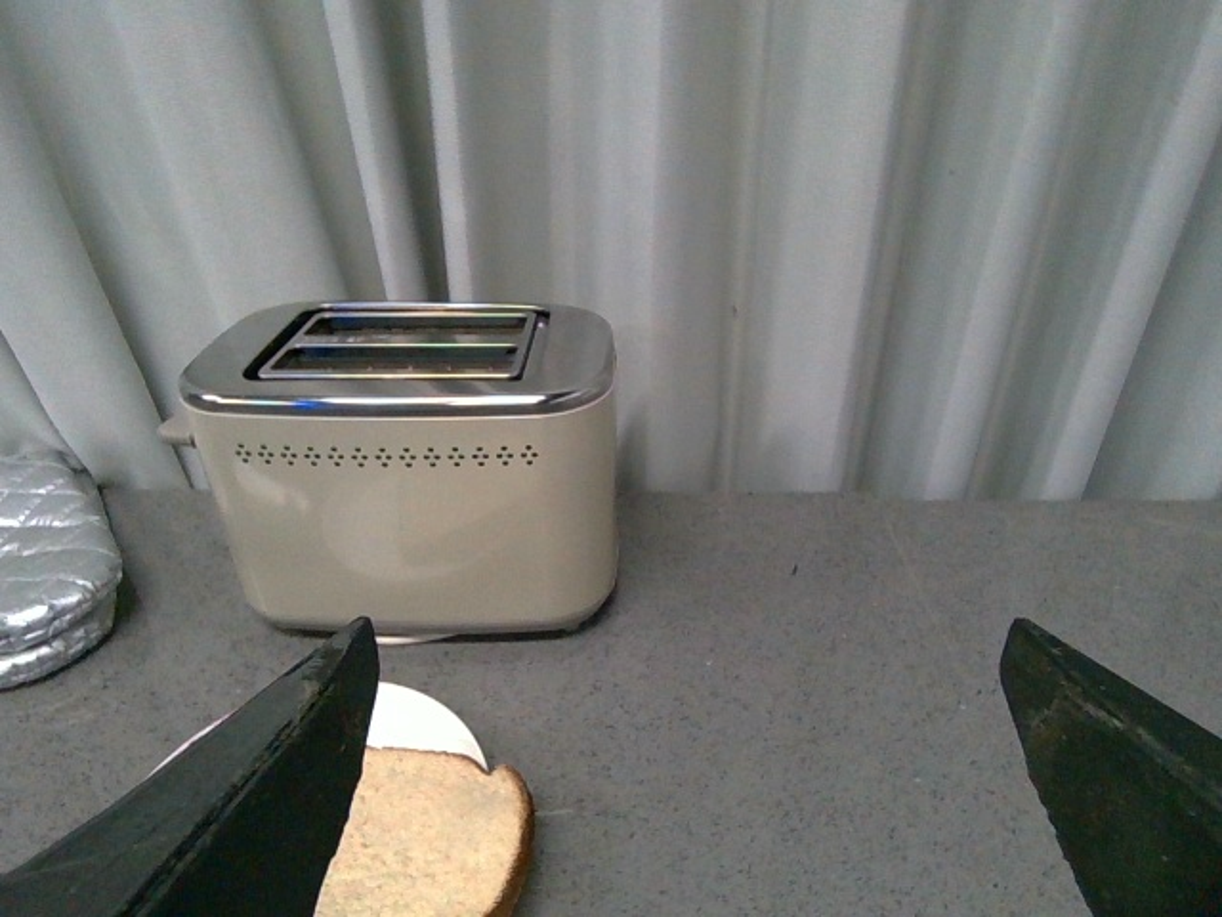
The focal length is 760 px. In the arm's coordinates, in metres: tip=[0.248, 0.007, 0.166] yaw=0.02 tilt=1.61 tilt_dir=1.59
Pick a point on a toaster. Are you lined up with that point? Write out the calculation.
Toaster: at (409, 457)
Going straight down, the gripper lands: below the image
Gap right in the image ≈ -0.123 m
Gap up in the image ≈ 0.294 m
Image right, in the arm's axes = (cos(yaw), sin(yaw)) = (cos(0.02), sin(0.02)) = (1.000, 0.020)
Image up, in the arm's axes = (-sin(yaw), cos(yaw)) = (-0.020, 1.000)
Move = gap right · image right + gap up · image up = -0.123 · (1.000, 0.020) + 0.294 · (-0.020, 1.000) = (-0.129, 0.292) m
New position = tip + move = (0.248, 0.007) + (-0.129, 0.292) = (0.119, 0.299) m
Distance to move = √((-0.129)² + 0.292²) = 0.319 m
Lined up (within 0.02 m)? 0.319 ≥ 0.02, so no
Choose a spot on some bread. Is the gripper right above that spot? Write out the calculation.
Bread: at (440, 831)
Going straight down, the gripper lands: below the image
Gap right in the image ≈ -0.094 m
Gap up in the image ≈ 0.153 m
Image right, in the arm's axes = (cos(yaw), sin(yaw)) = (cos(0.02), sin(0.02)) = (1.000, 0.020)
Image up, in the arm's axes = (-sin(yaw), cos(yaw)) = (-0.020, 1.000)
Move = gap right · image right + gap up · image up = -0.094 · (1.000, 0.020) + 0.153 · (-0.020, 1.000) = (-0.097, 0.151) m
New position = tip + move = (0.248, 0.007) + (-0.097, 0.151) = (0.151, 0.158) m
Distance to move = √((-0.097)² + 0.151²) = 0.179 m
Lined up (within 0.02 m)? 0.179 ≥ 0.02, so no
